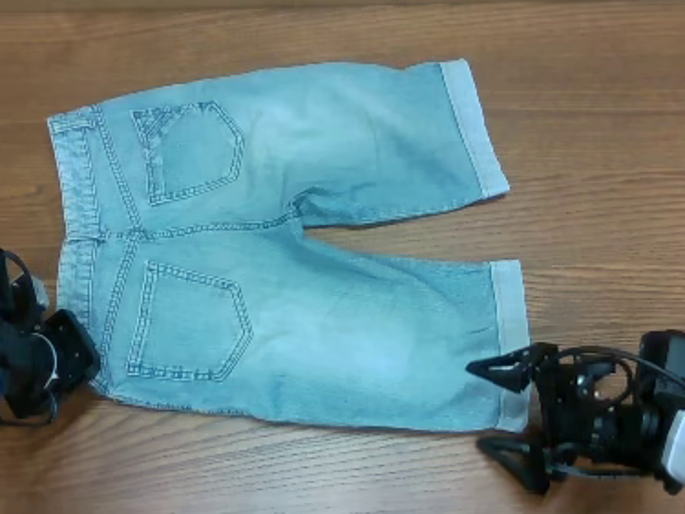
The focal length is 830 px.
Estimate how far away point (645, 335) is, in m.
0.781
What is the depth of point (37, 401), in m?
0.809
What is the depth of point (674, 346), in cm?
73.9
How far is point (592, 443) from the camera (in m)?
0.770
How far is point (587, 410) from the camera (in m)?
0.782
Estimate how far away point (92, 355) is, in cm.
79.9
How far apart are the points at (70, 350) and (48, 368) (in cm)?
3.6
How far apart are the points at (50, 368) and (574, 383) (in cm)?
50.3
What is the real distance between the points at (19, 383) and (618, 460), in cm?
55.0
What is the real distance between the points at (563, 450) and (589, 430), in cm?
3.7
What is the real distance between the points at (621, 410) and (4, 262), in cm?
57.9
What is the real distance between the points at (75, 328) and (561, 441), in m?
0.477
